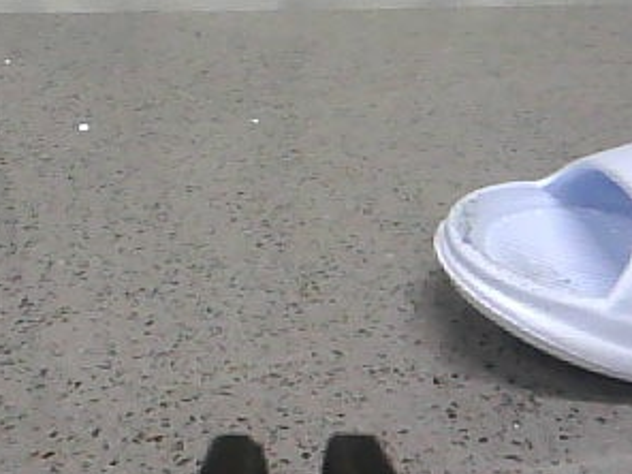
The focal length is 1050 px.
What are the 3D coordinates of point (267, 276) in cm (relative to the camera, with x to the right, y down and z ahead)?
(-1.5, 1.2, 32.8)

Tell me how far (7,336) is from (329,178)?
0.14 m

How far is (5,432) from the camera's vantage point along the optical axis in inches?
10.12

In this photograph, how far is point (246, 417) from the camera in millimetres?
263

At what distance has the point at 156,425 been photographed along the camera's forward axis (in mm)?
260

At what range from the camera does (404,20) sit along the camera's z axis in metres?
0.59

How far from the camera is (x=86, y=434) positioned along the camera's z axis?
0.26m

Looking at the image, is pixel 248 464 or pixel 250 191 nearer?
pixel 248 464

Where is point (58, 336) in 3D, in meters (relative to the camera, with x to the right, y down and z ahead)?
(-0.073, 0.028, 0.296)

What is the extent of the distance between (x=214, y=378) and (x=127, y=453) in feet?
0.12

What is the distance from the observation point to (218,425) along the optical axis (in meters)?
0.26

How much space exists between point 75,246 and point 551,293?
0.530 ft

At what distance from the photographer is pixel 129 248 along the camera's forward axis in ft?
1.13

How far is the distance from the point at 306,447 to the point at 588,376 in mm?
80

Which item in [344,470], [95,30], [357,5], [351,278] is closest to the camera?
[344,470]

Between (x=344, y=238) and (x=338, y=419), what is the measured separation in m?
0.10

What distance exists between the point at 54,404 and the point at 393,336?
0.09m

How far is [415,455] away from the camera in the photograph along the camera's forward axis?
0.25m

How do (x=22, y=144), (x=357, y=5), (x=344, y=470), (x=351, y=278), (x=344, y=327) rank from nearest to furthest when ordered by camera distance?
(x=344, y=470) → (x=344, y=327) → (x=351, y=278) → (x=22, y=144) → (x=357, y=5)

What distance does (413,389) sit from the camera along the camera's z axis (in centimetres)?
27.4

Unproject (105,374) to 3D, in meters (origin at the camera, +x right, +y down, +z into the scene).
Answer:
(-0.056, 0.037, 0.279)

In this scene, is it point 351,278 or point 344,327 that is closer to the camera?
point 344,327
